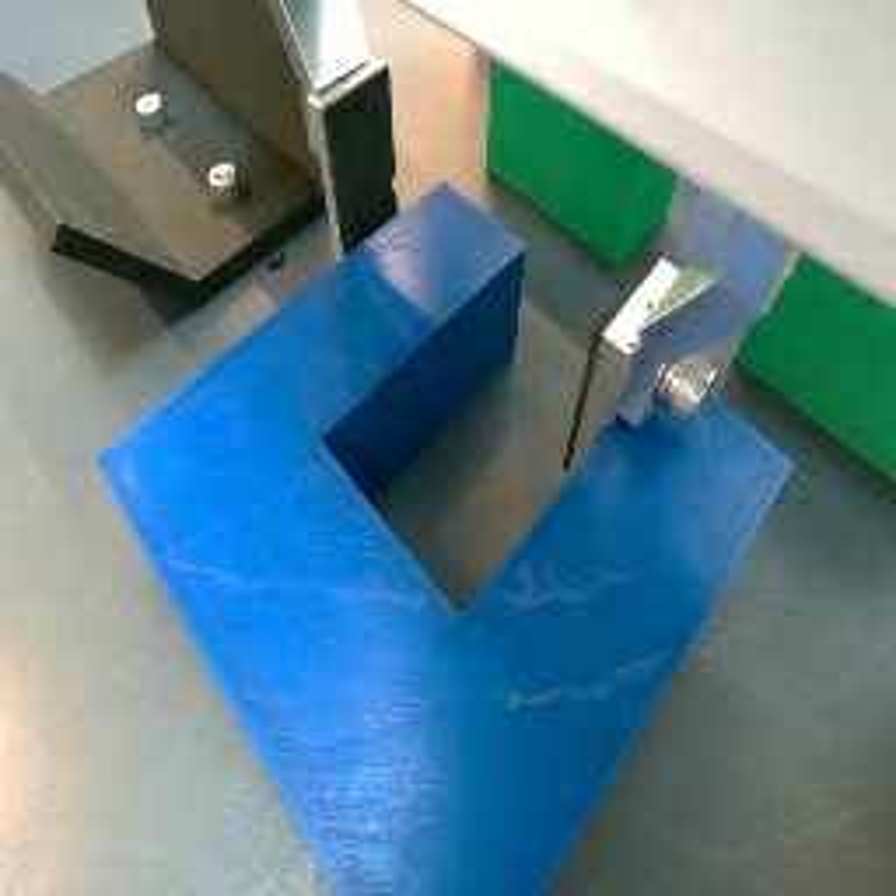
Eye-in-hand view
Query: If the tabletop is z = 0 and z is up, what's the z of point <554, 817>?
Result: roughly 30 millimeters
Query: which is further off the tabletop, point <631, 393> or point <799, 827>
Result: point <631, 393>
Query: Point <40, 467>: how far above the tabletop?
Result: roughly 0 millimeters
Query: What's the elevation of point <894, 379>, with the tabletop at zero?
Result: roughly 20 millimeters
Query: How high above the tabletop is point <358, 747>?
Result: roughly 30 millimeters
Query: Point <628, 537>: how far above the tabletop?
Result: roughly 29 millimeters
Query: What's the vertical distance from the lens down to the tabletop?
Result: roughly 120 millimeters
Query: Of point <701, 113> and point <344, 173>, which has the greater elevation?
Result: point <701, 113>
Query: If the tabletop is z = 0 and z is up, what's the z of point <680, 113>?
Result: roughly 86 millimeters
